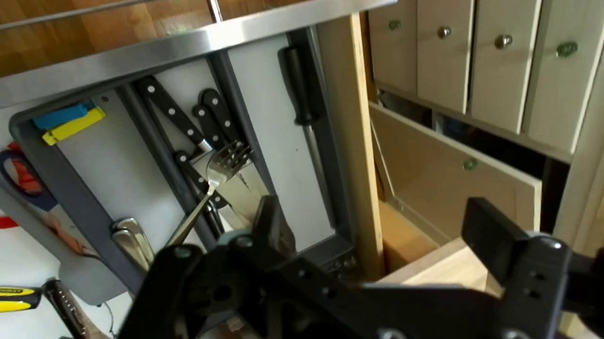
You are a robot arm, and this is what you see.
the shiny metal fork at (x=221, y=170) distance from viewpoint (inches): 18.5
depth at the dark grey plastic cutlery tray at (x=71, y=188) (inches): 15.6
proximity winner the black-handled steel rod at (x=304, y=110) vs the surface at (x=453, y=48): black-handled steel rod at (x=304, y=110)
real distance the black-handled steel rod at (x=304, y=110) to the surface at (x=453, y=48) (inches): 26.1
the surface at (x=107, y=195) depth estimate (inches): 17.1
distance camera to the surface at (x=66, y=20) (inches): 12.6
more remote of the surface at (x=43, y=181) and the surface at (x=332, y=265): surface at (x=332, y=265)
